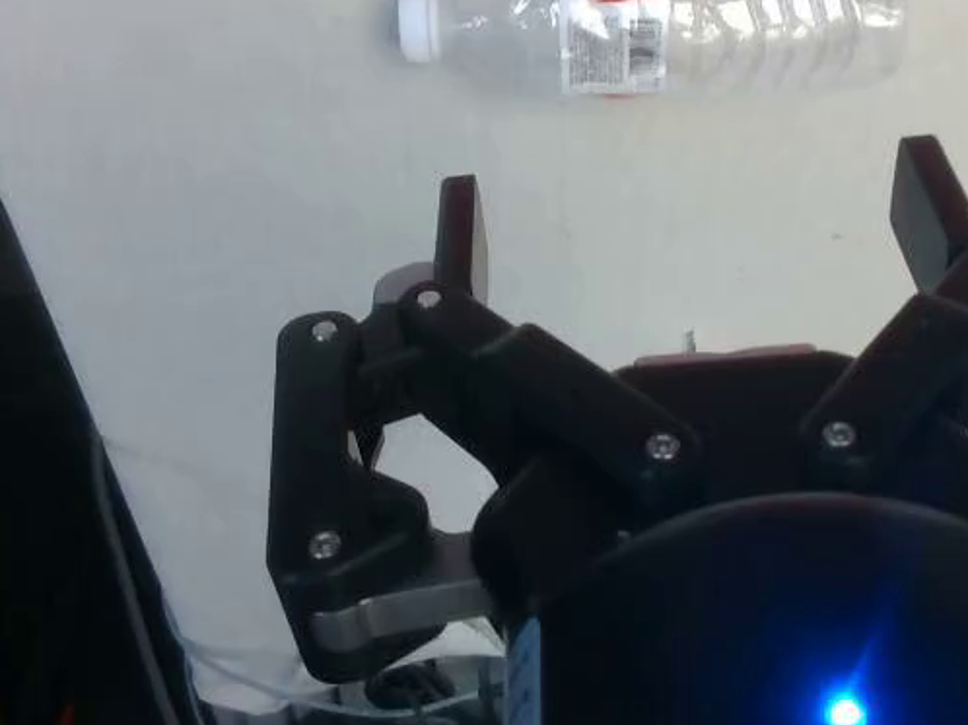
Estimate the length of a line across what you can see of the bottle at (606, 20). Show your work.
True size: about 24.0 cm
Opposite edges: (399, 26), (902, 13)
Size in pixels = sqrt((902 - 399)^2 + (26 - 13)^2) = 503 px
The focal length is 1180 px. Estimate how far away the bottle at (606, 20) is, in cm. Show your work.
Distance = focal length * true size / size in pixels = 1180 * 24.0 / 503 = 56.3 cm
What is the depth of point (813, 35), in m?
0.536
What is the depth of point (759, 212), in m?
0.650
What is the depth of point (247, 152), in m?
0.624
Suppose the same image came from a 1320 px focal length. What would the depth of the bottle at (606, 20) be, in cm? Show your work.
Distance = focal length * true size / size in pixels = 1320 * 24.0 / 503 = 63.0 cm
